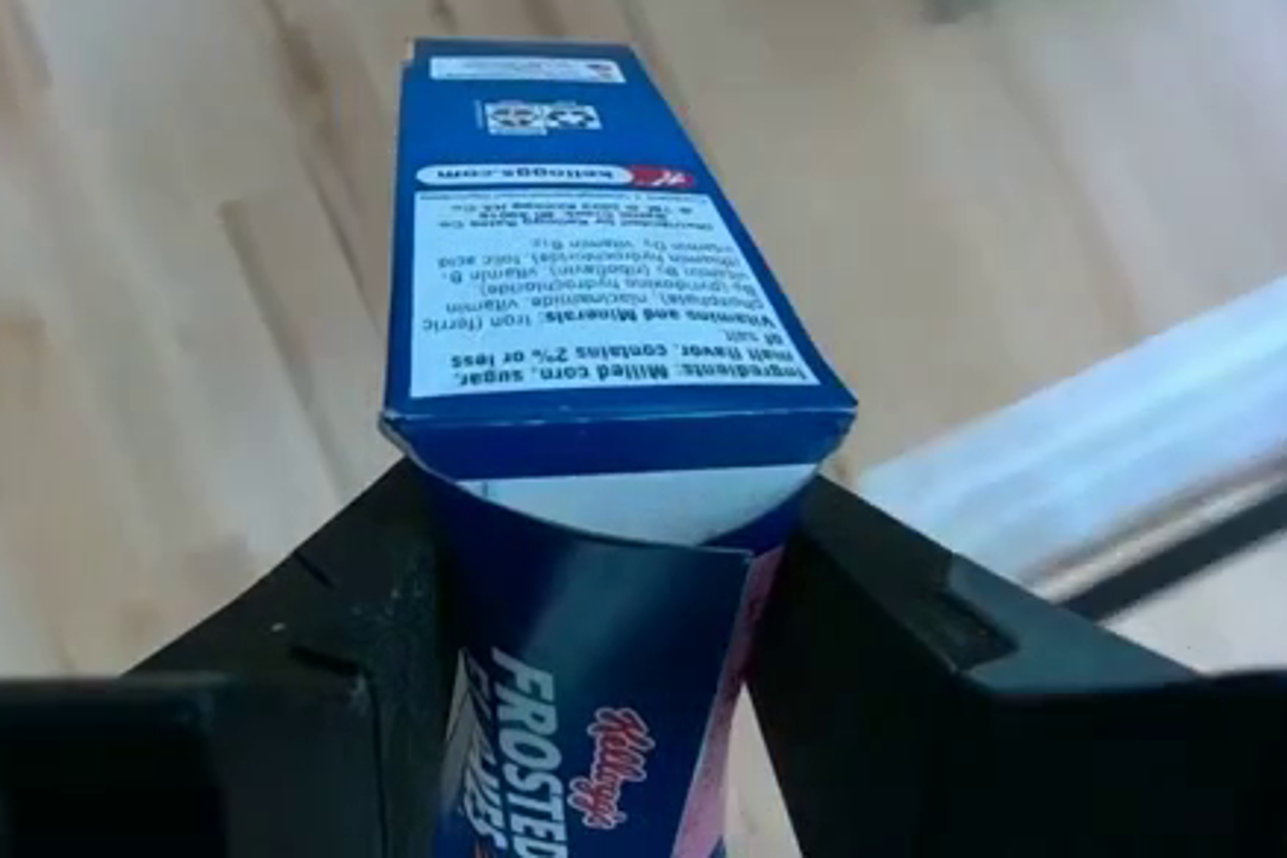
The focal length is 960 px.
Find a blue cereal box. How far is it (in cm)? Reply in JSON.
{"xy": [624, 406], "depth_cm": 8.1}
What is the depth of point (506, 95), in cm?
14.5
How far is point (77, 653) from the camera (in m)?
0.403
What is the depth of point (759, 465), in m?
0.083
